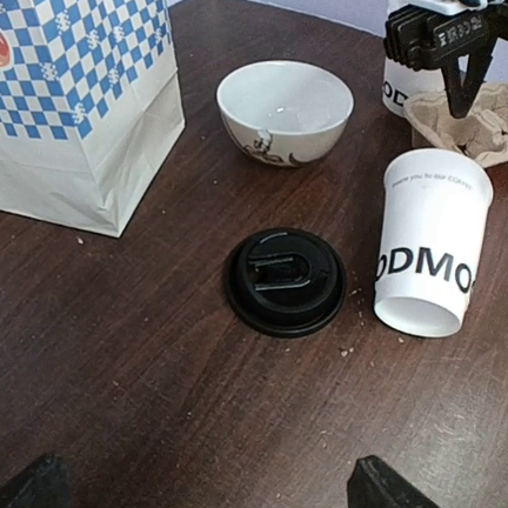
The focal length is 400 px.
Swiping the pulp cup carrier toward the gripper: left or right, from the camera's view?
1: left 2: right
1
To bring the camera into contact with one of the pulp cup carrier or the takeout coffee cup, which needs less travel?
1: the takeout coffee cup 2: the pulp cup carrier
1
Measuring the takeout coffee cup's sideways offset from the gripper along the camera's right-to-left axis, is it positive or negative?
1: negative 2: positive
1
To bring the camera into contact with one of the pulp cup carrier or the takeout coffee cup, which needs less travel?
1: the pulp cup carrier 2: the takeout coffee cup
2
Scanning the photo from top to bottom, do you reach the takeout coffee cup before the pulp cup carrier?
1: no 2: yes
1
If I crop the image to keep only what lies right of the gripper, will the pulp cup carrier still be in the crop?
1: no 2: yes
2
